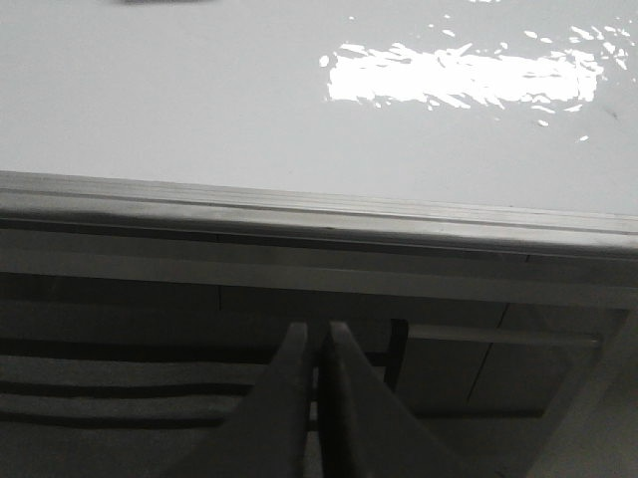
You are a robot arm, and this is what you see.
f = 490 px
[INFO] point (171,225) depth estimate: 233 mm
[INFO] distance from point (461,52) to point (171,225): 176 mm
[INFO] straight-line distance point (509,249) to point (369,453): 201 mm
